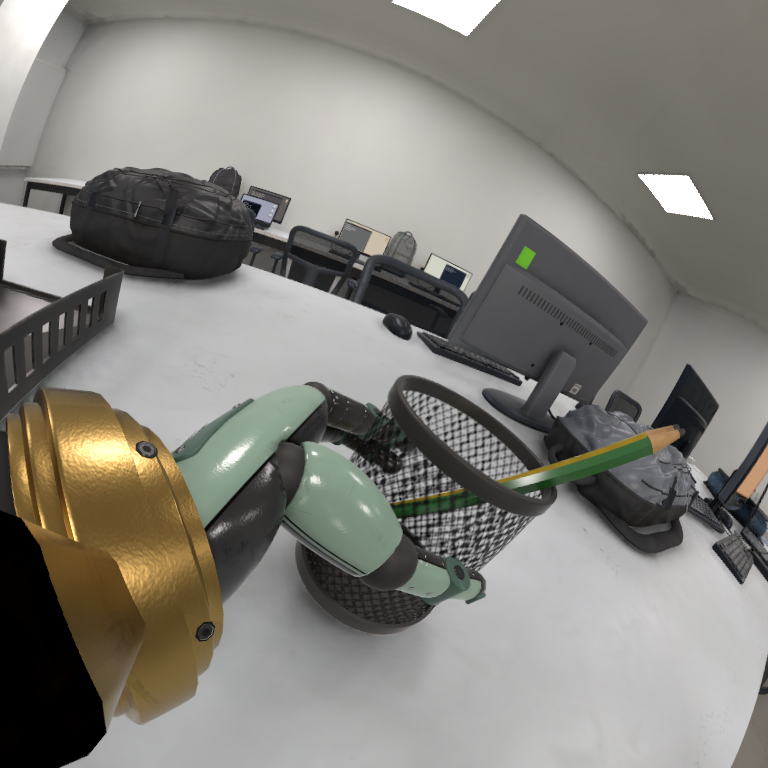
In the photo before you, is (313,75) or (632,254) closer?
(313,75)

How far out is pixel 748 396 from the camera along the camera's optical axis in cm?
221.2

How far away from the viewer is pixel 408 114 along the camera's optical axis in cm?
225.8

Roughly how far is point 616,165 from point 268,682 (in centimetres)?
353.2

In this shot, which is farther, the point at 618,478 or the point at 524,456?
the point at 618,478

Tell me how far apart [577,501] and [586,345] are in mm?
340

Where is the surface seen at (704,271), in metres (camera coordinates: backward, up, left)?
(-2.394, 1.336, -3.806)

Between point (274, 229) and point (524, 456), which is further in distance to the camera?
point (274, 229)

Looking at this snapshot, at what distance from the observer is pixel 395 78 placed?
2.063 metres

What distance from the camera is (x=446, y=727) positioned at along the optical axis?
10.0 cm

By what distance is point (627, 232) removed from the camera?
3018 mm

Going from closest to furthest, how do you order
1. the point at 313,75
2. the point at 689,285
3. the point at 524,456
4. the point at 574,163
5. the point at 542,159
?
the point at 524,456
the point at 313,75
the point at 574,163
the point at 542,159
the point at 689,285

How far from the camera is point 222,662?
3.86 inches

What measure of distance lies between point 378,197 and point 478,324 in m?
2.583

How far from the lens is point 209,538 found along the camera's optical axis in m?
0.048

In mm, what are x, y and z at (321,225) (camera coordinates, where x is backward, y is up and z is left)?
(-2653, 1410, 556)

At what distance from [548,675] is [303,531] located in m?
0.218

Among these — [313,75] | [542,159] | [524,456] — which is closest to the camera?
[524,456]

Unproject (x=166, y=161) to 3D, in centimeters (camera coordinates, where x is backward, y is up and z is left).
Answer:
(-206.8, 206.0, 201.3)

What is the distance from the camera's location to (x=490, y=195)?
270.9 centimetres

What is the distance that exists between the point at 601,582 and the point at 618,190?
3.733 meters

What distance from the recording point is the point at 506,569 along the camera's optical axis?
0.229 m

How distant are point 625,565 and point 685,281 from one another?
16.568ft
